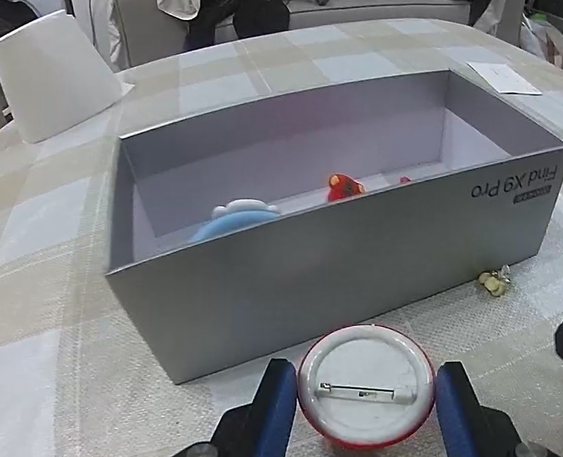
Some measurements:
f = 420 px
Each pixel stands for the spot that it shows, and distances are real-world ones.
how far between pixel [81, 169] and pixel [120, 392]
Roughly 21.7 cm
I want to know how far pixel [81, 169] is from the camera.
Roughly 31.7 cm
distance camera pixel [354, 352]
Roughly 12.7 cm
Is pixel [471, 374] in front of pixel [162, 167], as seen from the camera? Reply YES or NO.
YES
